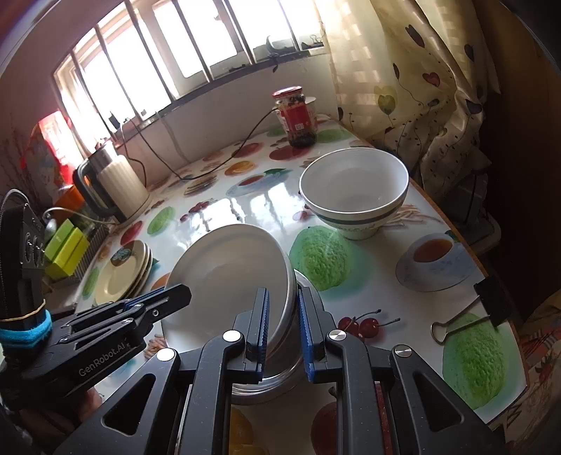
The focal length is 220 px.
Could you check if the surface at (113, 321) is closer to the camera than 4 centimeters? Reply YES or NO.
NO
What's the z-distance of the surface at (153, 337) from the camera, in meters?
0.227 meters
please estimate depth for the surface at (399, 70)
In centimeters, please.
35.6 centimeters
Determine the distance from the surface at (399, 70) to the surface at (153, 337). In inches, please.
29.1 inches
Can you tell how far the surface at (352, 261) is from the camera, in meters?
0.219 meters
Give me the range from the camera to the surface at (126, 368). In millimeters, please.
201 millimeters
